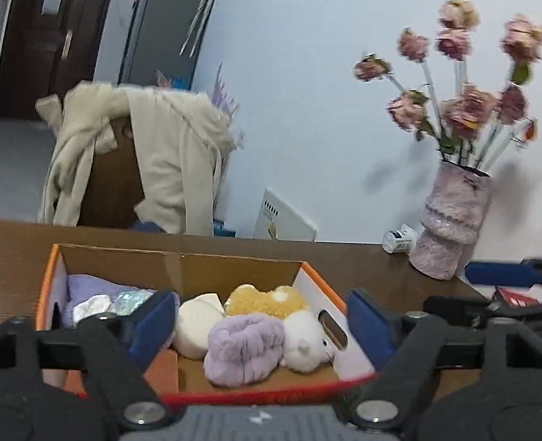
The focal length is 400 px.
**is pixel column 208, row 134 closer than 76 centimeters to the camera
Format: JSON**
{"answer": false}

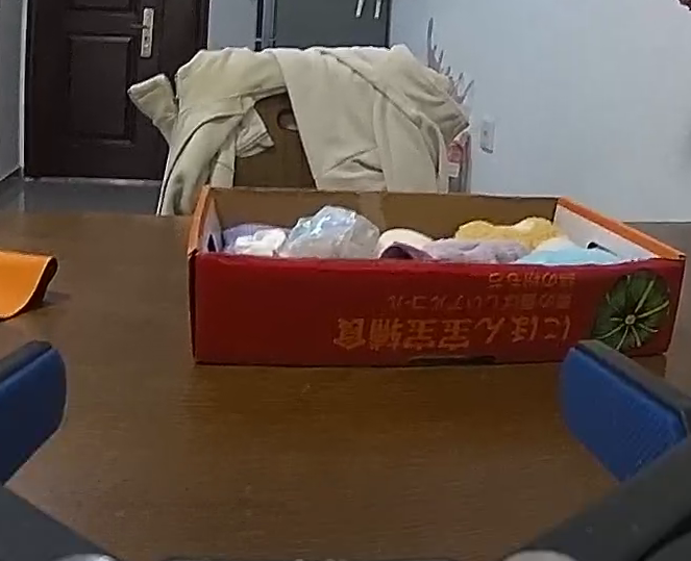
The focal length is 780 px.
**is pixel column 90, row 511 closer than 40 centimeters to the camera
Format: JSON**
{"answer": true}

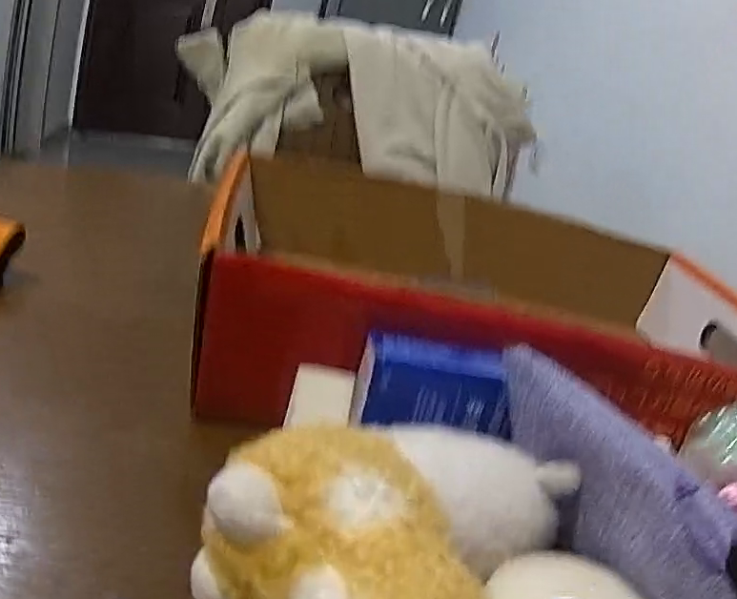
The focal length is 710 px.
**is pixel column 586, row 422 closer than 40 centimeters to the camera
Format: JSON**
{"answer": true}

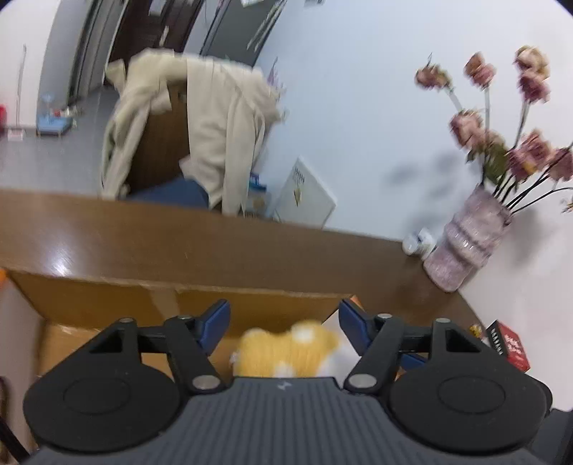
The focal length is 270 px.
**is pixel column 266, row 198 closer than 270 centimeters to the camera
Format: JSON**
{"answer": true}

